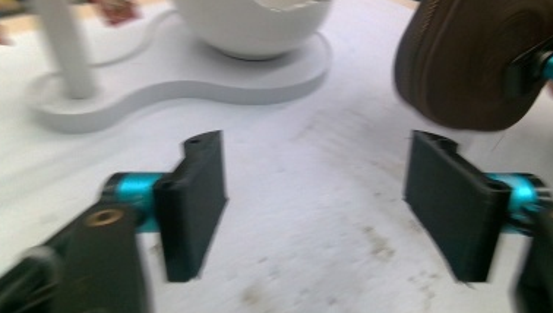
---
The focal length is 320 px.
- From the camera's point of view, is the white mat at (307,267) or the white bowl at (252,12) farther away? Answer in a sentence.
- The white bowl is further.
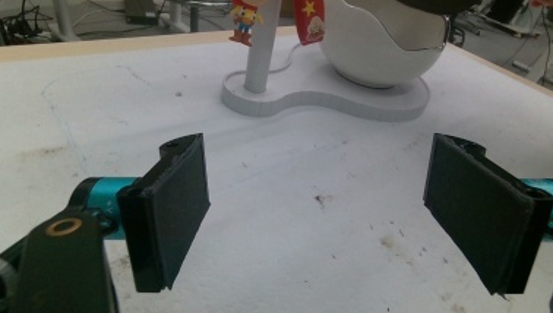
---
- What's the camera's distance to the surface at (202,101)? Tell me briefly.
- About 0.282 m from the camera.
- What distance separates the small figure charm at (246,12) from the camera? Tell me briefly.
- 0.212 m from the camera.
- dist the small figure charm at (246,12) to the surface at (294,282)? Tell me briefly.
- ~0.172 m
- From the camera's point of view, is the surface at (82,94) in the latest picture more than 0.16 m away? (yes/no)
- yes
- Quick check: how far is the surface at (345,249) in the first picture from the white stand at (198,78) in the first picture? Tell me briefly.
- Around 0.163 m, point to point.
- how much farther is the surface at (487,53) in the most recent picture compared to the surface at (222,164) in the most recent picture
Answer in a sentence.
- It's 2.719 m farther away.
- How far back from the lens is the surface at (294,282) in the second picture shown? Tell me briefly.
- Maybe 0.168 m.
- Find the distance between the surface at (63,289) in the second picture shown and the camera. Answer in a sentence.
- It's roughly 0.050 m from the lens.
